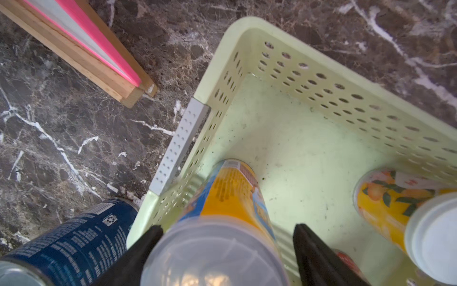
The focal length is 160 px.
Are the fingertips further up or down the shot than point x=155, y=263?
Up.
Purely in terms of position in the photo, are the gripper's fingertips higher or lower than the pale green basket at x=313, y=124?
Lower.
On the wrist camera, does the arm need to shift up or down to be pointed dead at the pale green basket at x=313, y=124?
Up.
